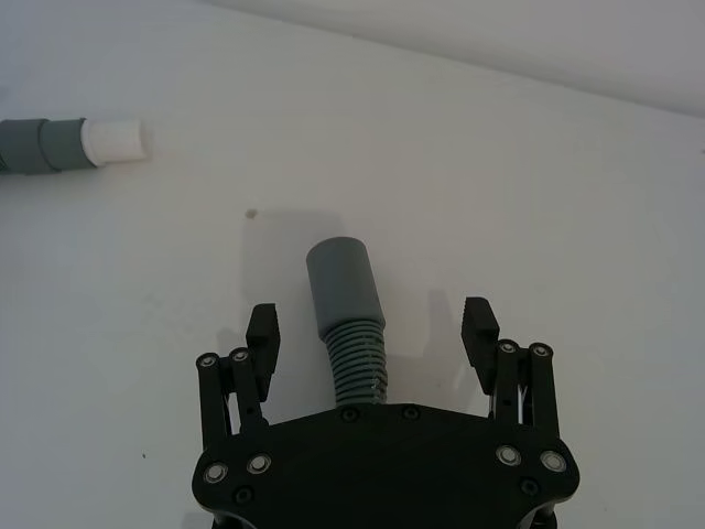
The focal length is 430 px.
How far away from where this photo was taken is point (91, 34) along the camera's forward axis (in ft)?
0.89

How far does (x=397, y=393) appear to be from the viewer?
0.18m

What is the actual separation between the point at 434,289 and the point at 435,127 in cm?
10.0

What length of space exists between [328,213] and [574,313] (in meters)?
0.12

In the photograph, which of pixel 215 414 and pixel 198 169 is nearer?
pixel 215 414

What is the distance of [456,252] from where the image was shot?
0.681 ft

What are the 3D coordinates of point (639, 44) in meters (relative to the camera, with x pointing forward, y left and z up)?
(0.242, -0.161, 0.124)

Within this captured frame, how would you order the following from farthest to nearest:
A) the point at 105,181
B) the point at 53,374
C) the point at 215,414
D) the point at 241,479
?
the point at 105,181
the point at 53,374
the point at 215,414
the point at 241,479

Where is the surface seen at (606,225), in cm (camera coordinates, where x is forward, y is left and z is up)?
(21.9, -12.8, 2.0)

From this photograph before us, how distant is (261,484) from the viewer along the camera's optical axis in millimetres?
97

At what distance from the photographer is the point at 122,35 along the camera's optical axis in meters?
0.27

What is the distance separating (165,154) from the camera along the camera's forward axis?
226 millimetres

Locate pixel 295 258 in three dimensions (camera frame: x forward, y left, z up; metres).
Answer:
(0.202, 0.027, 0.003)

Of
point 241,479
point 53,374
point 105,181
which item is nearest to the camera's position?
point 241,479

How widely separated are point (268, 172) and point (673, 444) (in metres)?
0.22

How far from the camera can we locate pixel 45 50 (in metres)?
0.26

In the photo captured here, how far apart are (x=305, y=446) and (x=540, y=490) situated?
55mm

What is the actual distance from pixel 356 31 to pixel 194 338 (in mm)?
223

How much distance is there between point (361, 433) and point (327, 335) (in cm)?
4.8

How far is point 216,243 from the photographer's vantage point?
8.02 inches

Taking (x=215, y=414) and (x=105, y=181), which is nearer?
(x=215, y=414)

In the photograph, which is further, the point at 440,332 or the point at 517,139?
the point at 517,139

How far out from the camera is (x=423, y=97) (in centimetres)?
25.4
